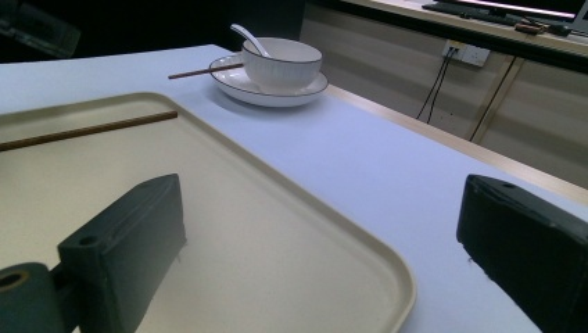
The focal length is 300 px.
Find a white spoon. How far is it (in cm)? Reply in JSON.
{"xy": [236, 27], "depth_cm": 43.2}
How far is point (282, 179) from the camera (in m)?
0.271
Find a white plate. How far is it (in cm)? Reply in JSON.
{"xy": [307, 95], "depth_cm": 40.8}
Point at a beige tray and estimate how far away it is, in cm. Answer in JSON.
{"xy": [282, 269], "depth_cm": 20.4}
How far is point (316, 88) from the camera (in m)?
0.432
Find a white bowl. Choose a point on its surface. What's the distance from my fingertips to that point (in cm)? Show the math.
Where the fingertips would meet: at (317, 189), depth: about 11.2 cm
White bowl: at (284, 72), depth: about 38.5 cm
Ahead = object depth - fingertip depth = 38.5 - 11.2 = 27.3 cm
Right of the fingertips: about -1.9 cm
Down from the fingertips: about -12.9 cm
Distance = sqrt(ahead^2 + right^2 + down^2) = sqrt(27.3^2 + (-1.9)^2 + (-12.9)^2) = 30.3 cm
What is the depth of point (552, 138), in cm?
113.3
